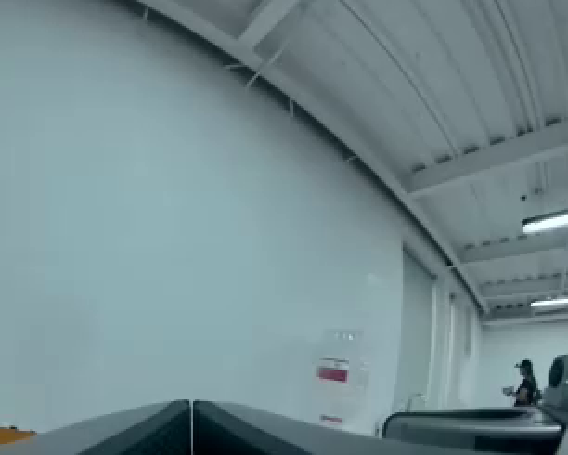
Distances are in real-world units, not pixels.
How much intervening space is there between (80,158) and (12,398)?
919mm

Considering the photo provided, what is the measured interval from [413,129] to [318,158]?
92.1 cm

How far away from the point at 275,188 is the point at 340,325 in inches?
38.82

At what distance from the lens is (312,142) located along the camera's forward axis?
210.7 centimetres

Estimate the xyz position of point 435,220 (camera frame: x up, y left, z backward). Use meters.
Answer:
(0.115, -1.786, -3.362)

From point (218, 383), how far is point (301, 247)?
910mm

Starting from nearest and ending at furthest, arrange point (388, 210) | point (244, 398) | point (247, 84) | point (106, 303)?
point (106, 303)
point (244, 398)
point (247, 84)
point (388, 210)

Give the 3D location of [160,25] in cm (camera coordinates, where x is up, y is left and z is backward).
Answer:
(120.1, 61.8, -136.1)

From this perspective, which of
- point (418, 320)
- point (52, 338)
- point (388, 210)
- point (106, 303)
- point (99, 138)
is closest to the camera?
point (52, 338)

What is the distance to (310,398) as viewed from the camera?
1373mm

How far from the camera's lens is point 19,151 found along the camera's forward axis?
71.2cm

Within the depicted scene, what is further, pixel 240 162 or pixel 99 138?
pixel 240 162

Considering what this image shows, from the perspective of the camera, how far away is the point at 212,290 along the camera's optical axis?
118.2 cm

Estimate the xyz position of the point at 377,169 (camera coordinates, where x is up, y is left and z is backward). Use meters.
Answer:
(0.496, -0.812, -2.513)

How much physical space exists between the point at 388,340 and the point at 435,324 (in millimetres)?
1865

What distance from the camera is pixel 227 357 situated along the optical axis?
1156mm

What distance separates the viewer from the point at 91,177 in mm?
902

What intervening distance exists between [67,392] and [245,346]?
80.5 centimetres

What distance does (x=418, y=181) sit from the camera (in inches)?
108.25

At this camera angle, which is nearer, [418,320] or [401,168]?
[401,168]

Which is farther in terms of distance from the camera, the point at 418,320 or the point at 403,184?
the point at 418,320

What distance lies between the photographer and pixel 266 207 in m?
1.564

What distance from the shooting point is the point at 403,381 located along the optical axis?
8.847 ft
